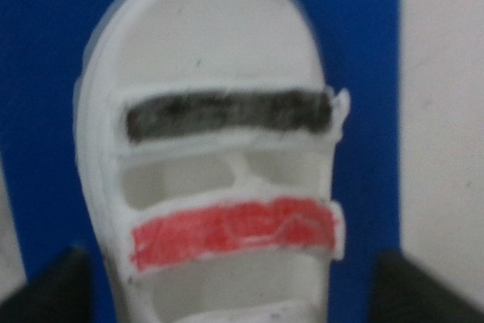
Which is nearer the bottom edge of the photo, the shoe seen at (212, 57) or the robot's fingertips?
the robot's fingertips
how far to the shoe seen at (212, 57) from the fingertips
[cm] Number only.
5.3
